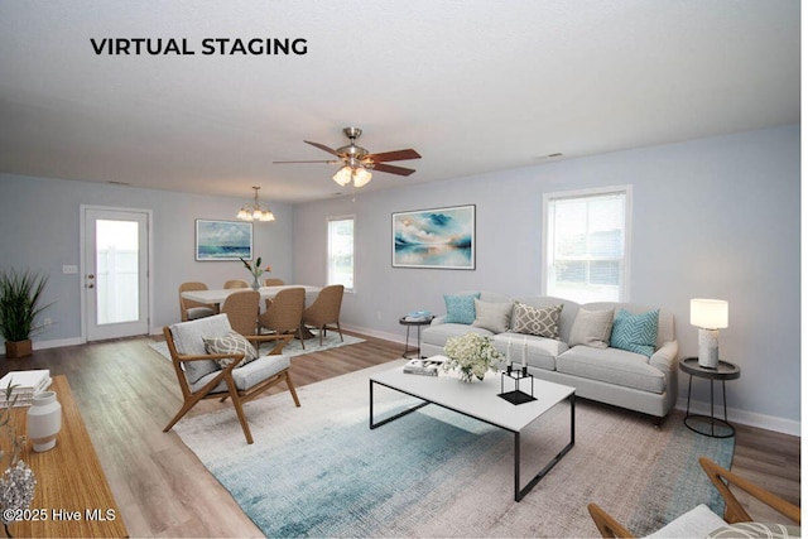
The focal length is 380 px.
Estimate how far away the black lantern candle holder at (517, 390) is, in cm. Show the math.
Opposite edges: (512, 364), (513, 405)
Actual span ≈ 28.5 cm
Span in the image = √((513 - 512)² + (405 - 364)²) = 41 px
Depth = focal length × actual span / span in the image = 380 × 28.5 / 41 = 264.1 cm
